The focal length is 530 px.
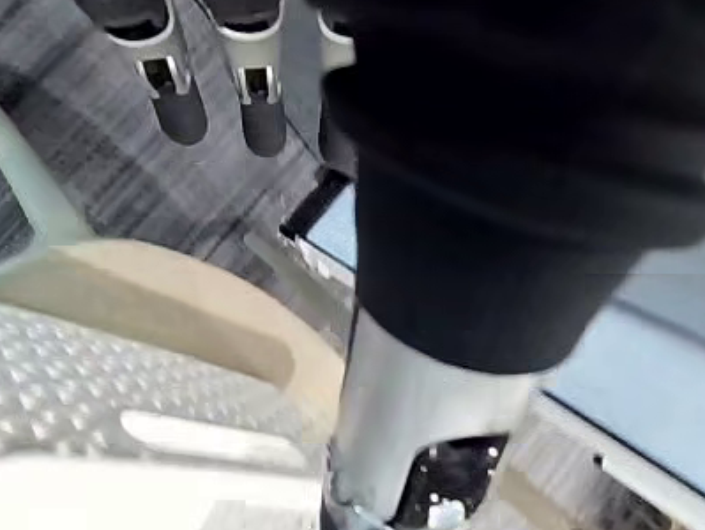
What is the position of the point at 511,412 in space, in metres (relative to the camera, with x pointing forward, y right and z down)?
(0.094, 0.027, 0.025)

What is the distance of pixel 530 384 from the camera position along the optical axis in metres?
0.09

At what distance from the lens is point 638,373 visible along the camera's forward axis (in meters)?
0.47

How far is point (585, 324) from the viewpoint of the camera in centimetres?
8.4

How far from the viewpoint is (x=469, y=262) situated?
71 mm

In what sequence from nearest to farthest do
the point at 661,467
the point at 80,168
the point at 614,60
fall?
the point at 614,60 → the point at 661,467 → the point at 80,168

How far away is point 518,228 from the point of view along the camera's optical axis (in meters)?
0.06

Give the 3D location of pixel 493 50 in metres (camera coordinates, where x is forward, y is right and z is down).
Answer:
(0.049, 0.013, -0.020)

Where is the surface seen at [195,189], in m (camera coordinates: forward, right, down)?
(0.702, -0.214, -0.102)

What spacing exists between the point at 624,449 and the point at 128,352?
0.40m

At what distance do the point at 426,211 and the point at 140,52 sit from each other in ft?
0.29

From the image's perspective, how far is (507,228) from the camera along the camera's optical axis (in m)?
0.07

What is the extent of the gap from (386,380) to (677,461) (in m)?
0.44

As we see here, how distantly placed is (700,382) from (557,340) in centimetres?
44.6

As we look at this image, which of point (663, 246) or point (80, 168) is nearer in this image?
point (663, 246)

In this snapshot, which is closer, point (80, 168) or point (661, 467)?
point (661, 467)

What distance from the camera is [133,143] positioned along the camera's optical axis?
62.8 cm

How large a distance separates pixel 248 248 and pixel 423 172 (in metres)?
0.75

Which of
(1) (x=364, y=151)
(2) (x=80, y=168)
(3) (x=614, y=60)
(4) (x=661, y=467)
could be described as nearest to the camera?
(3) (x=614, y=60)

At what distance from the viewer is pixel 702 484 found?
0.42 m

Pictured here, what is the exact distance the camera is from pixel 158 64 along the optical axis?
12.8 cm

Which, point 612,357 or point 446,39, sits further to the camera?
point 612,357

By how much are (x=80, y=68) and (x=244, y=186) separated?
0.837 ft
